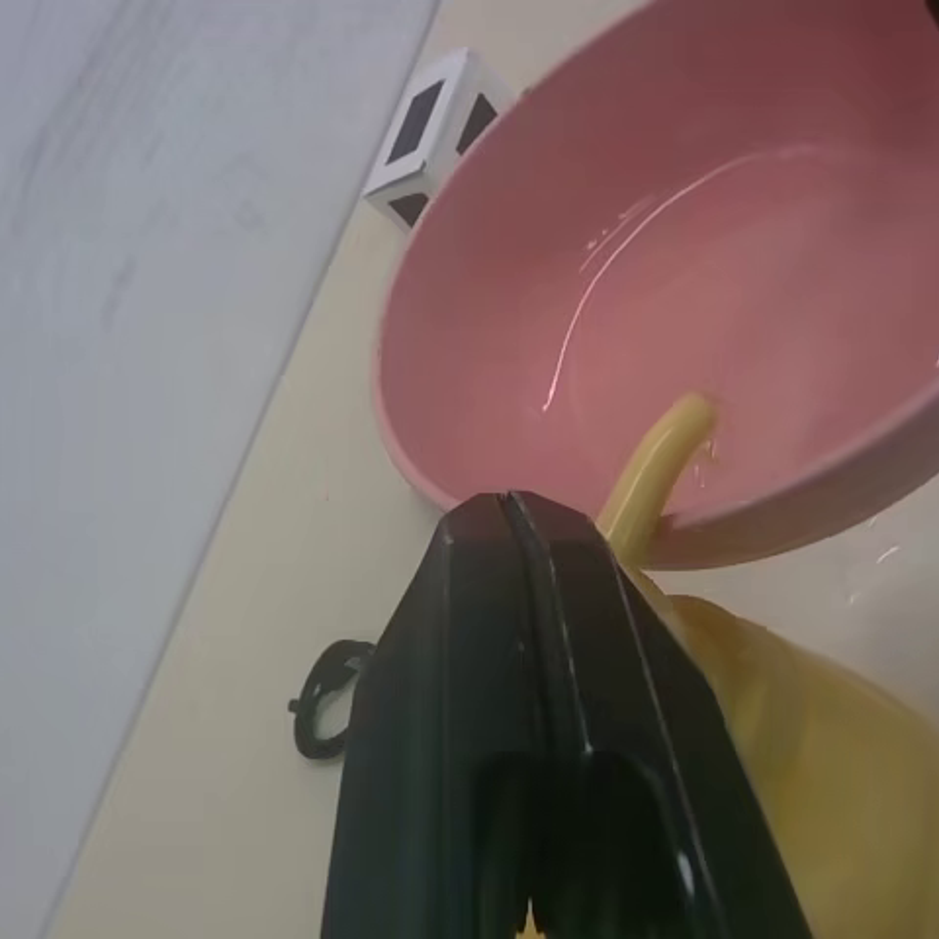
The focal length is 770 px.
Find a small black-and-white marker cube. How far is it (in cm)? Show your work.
Position in the image: (439, 128)
Edge pixels: (371, 203), (481, 65)
Apparent span = √((481 - 371)² + (203 - 65)²) = 176 px
Physical span ≈ 11.8 cm
Depth = focal length × physical span / apparent span = 770 × 11.8 / 176 = 51.6 cm
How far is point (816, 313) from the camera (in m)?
0.162
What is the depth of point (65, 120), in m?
0.538
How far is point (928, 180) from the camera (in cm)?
15.0
